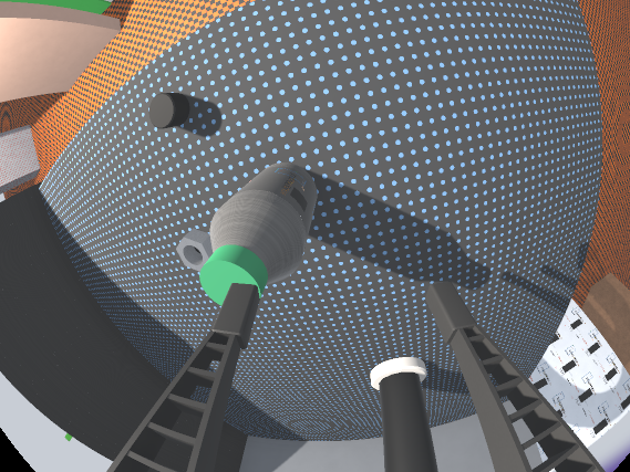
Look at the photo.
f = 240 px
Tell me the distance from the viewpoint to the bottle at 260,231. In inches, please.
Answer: 4.5 in
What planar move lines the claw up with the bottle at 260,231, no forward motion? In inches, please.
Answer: left by 1.5 in, up by 0.3 in
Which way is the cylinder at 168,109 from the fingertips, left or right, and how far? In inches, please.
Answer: left by 5.4 in
